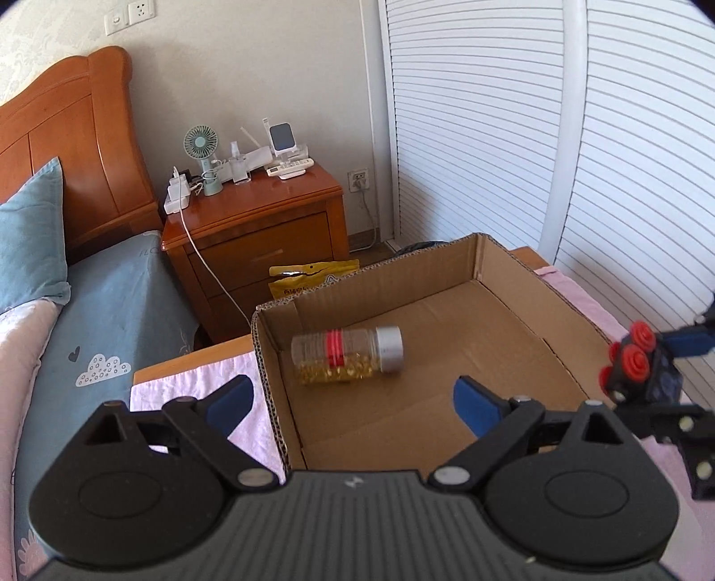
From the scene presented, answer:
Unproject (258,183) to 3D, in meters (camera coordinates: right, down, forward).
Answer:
(-0.270, -0.332, 0.879)

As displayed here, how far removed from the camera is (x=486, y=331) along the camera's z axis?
1.032 feet

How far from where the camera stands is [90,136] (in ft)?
2.04

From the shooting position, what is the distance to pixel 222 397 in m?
0.12

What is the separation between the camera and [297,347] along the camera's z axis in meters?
0.27

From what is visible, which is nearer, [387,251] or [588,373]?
[588,373]

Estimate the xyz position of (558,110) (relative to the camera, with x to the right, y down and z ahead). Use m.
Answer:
(0.381, -0.355, 0.461)

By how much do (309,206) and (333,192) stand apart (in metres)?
0.07

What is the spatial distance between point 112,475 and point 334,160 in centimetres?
125.1

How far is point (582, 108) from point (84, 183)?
1180mm

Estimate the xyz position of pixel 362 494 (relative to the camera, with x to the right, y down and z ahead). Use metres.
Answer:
(0.001, 0.034, 0.052)

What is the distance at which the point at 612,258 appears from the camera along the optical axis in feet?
1.49

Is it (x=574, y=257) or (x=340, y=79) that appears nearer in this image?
(x=574, y=257)

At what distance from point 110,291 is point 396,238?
113.0 cm

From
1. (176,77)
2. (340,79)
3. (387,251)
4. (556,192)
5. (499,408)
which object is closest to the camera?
(499,408)

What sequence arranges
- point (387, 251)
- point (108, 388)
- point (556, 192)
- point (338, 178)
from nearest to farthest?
point (108, 388)
point (556, 192)
point (338, 178)
point (387, 251)

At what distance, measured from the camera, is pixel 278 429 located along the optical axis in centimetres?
20.2

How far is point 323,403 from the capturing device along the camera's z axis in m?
0.28

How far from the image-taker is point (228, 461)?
6.2 centimetres

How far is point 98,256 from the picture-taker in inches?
29.33

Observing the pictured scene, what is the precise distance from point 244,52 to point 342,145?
0.51 metres

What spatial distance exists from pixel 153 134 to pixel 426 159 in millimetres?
891
